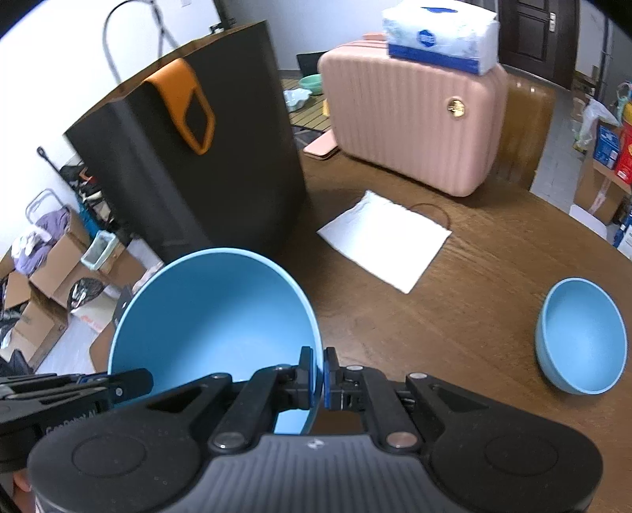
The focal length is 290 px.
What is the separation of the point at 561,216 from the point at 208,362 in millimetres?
604

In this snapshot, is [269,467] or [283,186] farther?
[283,186]

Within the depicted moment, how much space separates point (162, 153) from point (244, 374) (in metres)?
0.19

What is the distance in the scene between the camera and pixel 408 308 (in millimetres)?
377

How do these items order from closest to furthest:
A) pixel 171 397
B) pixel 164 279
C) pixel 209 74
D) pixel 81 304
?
pixel 171 397 → pixel 164 279 → pixel 209 74 → pixel 81 304

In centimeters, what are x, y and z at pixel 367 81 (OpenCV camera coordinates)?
(7.9, -32.0, 37.8)

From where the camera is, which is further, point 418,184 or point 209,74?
point 418,184

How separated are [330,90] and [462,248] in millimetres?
354

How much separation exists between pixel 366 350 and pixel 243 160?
0.27 m

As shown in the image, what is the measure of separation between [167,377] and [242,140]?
26.1 cm

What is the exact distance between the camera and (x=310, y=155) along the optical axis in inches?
23.52

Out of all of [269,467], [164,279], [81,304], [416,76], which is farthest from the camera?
[81,304]

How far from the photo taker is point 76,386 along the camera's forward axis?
0.11 meters

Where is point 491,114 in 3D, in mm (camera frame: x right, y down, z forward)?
(240, -235, 301)

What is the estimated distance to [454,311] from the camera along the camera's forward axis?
0.36m

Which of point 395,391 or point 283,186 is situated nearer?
point 395,391

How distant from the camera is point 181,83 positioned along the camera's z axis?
190 millimetres

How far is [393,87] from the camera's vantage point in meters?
0.36

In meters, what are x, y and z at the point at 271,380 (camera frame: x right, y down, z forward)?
(-0.015, 0.031, 0.090)

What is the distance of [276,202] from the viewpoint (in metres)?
0.41

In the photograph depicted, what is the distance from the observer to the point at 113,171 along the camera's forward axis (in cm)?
23.1

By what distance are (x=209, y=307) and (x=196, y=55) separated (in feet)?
0.78

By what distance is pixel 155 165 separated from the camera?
20.8cm
